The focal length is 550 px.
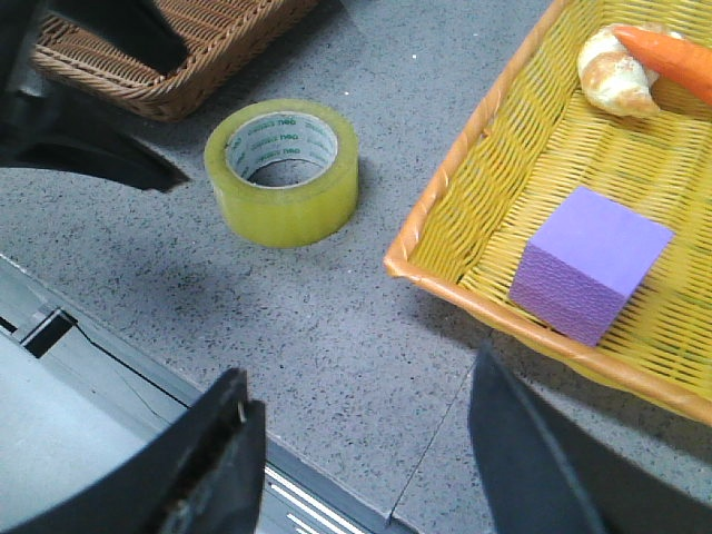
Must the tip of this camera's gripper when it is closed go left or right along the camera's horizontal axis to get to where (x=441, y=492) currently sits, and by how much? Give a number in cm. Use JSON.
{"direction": "right", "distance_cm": 4.5}

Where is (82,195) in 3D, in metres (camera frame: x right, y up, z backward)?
(-0.214, 0.047, -0.438)

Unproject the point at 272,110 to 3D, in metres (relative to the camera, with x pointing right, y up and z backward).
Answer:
(-0.062, 0.110, -0.420)

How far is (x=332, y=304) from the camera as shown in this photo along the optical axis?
37.3 centimetres

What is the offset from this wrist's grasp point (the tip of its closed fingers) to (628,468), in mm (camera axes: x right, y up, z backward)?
(34, 3, 43)

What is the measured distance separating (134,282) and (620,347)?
32.4 centimetres

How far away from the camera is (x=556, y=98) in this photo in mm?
454

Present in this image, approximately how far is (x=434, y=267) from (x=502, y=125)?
136mm

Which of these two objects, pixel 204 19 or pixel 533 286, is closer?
pixel 533 286

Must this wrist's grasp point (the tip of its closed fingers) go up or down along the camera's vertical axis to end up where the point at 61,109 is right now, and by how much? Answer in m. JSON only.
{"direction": "up", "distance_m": 0.096}

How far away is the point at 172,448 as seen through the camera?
3.21 inches

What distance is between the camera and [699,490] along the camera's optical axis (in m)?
0.298

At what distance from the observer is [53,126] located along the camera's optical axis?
9.51 inches

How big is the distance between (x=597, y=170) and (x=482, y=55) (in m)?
0.179

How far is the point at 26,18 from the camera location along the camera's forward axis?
0.690 feet

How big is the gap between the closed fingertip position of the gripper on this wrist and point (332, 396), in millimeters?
225

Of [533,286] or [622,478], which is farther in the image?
[533,286]

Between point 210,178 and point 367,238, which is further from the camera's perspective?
point 367,238

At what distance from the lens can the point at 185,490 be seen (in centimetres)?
7.4

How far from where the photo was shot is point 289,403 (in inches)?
13.07

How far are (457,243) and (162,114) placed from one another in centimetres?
27.0

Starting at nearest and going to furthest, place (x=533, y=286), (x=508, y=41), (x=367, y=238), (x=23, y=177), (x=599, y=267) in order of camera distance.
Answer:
1. (x=599, y=267)
2. (x=533, y=286)
3. (x=367, y=238)
4. (x=23, y=177)
5. (x=508, y=41)

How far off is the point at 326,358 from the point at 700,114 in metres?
0.369

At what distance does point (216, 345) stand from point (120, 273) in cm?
9.6

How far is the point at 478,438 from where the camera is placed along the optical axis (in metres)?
0.109

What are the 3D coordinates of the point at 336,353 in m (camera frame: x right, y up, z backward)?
(-0.010, -0.064, -0.351)

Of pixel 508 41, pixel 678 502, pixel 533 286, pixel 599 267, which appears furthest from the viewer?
pixel 508 41
